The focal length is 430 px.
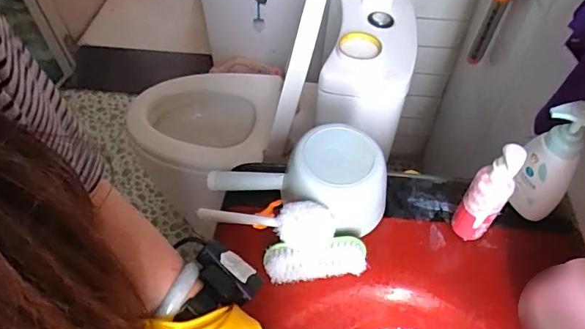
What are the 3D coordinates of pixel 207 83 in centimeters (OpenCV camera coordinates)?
(-25.4, -24.4, 130.2)

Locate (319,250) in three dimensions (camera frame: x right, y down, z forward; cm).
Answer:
(3.4, 10.6, 54.2)

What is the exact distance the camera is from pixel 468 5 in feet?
3.719

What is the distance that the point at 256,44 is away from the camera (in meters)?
1.597

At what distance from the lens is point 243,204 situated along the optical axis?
678 millimetres

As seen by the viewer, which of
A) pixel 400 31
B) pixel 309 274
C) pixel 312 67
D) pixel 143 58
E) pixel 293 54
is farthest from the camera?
pixel 143 58

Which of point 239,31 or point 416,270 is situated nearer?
point 416,270

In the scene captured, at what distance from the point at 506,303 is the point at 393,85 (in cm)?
43.5

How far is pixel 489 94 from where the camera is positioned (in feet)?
3.712

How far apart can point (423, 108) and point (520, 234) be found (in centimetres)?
90.7

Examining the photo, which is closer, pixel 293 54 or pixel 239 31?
pixel 293 54

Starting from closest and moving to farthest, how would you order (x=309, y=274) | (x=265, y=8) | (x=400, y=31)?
(x=309, y=274)
(x=400, y=31)
(x=265, y=8)

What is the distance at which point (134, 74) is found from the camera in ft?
6.743

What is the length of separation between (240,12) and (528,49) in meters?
0.954

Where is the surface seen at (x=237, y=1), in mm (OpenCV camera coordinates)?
(-187, -562, 1487)

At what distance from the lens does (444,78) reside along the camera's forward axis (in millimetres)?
1335

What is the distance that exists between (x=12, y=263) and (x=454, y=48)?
126.1cm

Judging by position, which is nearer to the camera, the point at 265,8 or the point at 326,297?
the point at 326,297

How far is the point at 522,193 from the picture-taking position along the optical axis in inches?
23.17

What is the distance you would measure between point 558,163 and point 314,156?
0.309 meters

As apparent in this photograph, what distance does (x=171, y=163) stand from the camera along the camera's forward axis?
113.7cm

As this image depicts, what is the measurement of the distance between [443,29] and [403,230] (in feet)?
2.705

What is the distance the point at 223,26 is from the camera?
5.205 ft
